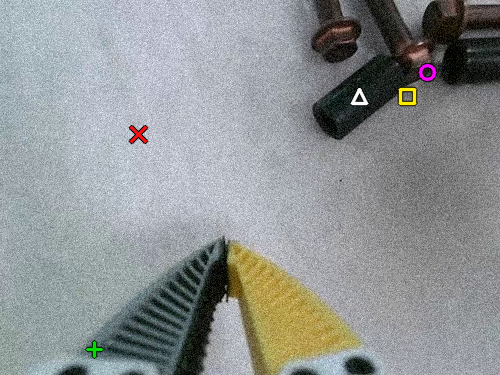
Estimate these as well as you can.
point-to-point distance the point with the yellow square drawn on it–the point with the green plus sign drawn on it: 16.4 centimeters
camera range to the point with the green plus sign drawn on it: 8.3 centimeters
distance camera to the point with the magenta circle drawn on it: 16.2 centimeters
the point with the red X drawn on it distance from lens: 18.0 centimeters
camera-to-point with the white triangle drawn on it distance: 15.5 centimeters
